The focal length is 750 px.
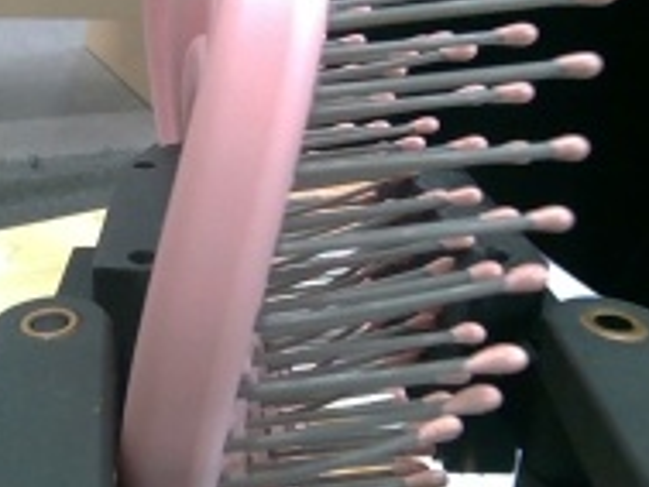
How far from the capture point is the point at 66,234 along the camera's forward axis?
43.3 centimetres

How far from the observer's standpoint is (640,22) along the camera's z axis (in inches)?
43.66

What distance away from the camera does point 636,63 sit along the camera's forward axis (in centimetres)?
112.7

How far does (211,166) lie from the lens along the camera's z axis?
62mm

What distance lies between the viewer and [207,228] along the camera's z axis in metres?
0.062

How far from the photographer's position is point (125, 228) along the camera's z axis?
9.2 centimetres

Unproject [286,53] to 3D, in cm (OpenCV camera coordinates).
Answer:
(-0.3, -1.6, 6.1)

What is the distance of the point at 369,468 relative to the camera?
8.9 cm

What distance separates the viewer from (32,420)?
0.198ft

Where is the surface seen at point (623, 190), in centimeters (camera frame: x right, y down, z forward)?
(43.7, -8.2, 118.5)

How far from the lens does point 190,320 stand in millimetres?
64

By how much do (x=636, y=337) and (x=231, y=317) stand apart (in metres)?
0.041

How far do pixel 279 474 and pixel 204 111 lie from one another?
44 millimetres

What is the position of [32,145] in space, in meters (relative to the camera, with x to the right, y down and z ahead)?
(-0.691, -0.230, 1.675)

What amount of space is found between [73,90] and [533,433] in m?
2.035

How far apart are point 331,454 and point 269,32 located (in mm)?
49

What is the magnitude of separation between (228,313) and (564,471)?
4.3 centimetres
